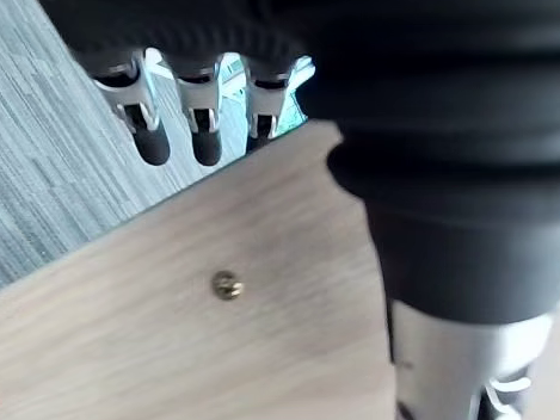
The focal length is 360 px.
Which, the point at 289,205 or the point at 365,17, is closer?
the point at 365,17

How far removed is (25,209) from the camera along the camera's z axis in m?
0.946

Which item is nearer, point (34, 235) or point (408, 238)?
point (408, 238)

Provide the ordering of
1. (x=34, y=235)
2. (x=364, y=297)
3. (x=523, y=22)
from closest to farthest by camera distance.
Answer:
(x=523, y=22)
(x=364, y=297)
(x=34, y=235)

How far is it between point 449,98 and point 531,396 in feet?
0.169

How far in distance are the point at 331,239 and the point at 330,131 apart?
0.024 metres

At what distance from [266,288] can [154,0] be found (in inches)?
2.52

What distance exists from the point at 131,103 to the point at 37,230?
1007 millimetres

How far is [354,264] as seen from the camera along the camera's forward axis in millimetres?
86

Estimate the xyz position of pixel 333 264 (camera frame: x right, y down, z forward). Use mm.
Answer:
(13, 13, 86)

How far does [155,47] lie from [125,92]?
0.215 feet

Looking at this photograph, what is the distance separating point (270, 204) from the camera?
0.094 metres

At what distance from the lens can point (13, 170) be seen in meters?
0.970

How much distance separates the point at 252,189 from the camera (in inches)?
3.76

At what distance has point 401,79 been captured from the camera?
46 millimetres

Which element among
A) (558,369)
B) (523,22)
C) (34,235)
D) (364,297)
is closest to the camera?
(523,22)

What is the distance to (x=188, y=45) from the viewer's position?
7.1 cm

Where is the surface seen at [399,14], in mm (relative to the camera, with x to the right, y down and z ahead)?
(13, -21, 42)

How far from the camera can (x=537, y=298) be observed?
0.053 metres

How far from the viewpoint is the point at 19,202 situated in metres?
0.936

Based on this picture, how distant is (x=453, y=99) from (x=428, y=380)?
4.5 centimetres

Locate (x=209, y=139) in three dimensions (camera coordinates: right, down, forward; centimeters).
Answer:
(-3.7, -3.6, 18.6)

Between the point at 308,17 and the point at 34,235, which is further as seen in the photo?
the point at 34,235
